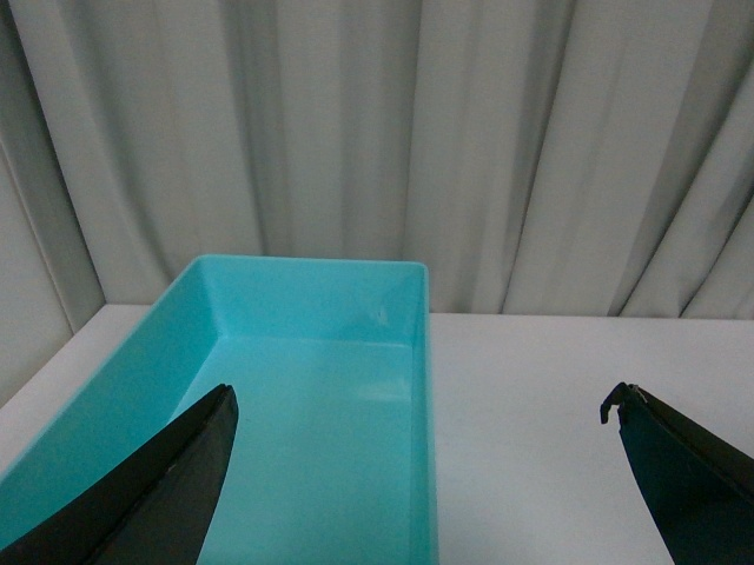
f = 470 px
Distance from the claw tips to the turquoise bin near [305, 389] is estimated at 38 centimetres.
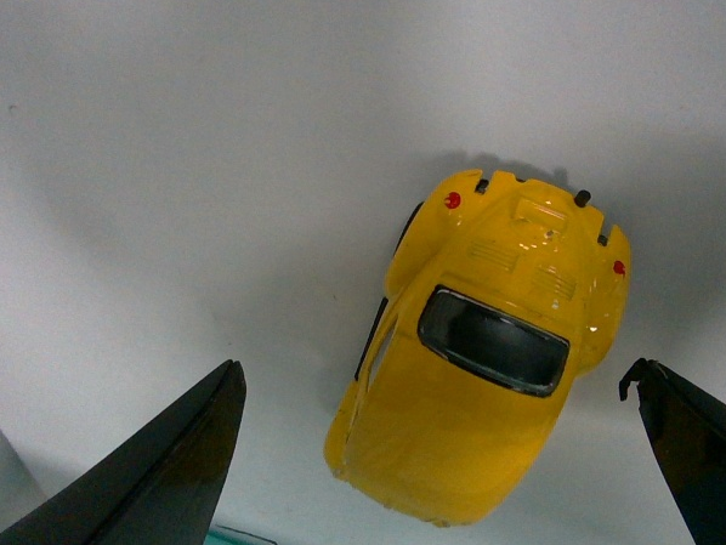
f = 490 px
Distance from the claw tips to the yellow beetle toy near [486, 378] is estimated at 2 centimetres.
